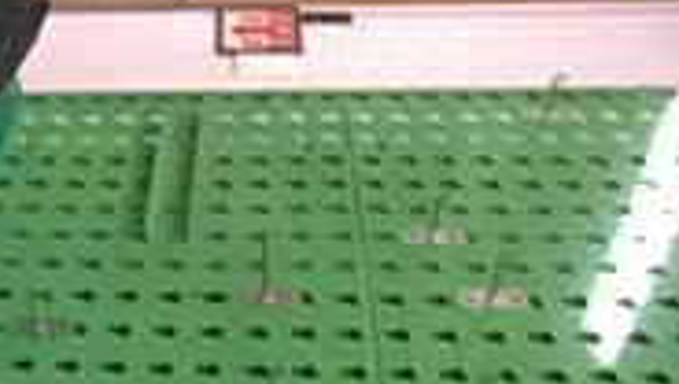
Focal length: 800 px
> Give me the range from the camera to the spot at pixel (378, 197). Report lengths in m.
Around 1.048 metres.
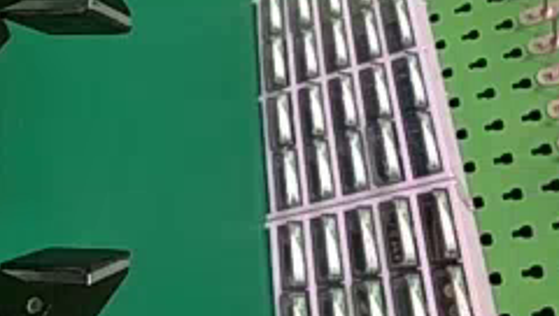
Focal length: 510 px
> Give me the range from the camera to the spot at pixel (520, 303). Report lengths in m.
Around 0.578 metres.
